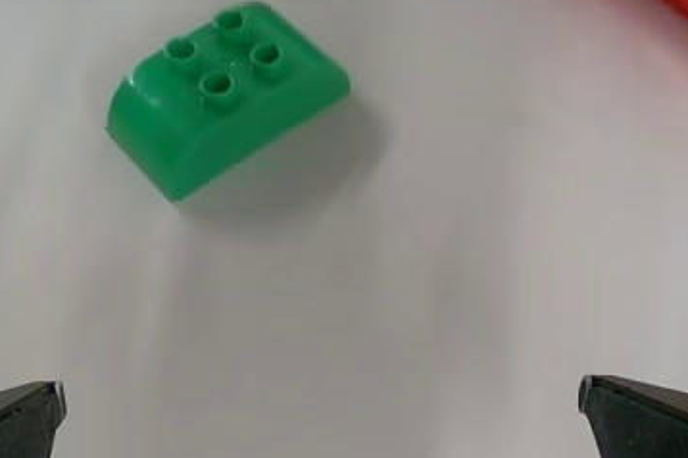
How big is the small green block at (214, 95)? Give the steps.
True span ≈ 5.7 cm
Edge pixels: (125, 151), (304, 39)
Apparent span = √((304 − 125)² + (151 − 39)²) = 211 px
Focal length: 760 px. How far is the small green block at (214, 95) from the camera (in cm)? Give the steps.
Distance from the camera = focal length × true span / apparent span = 760 × 5.7 / 211 = 20.5 cm
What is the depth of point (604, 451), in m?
0.10
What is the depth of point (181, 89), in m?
0.20
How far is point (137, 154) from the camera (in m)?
0.21
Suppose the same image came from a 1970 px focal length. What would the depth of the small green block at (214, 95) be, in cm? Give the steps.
Distance from the camera = focal length × true span / apparent span = 1970 × 5.7 / 211 = 53.2 cm
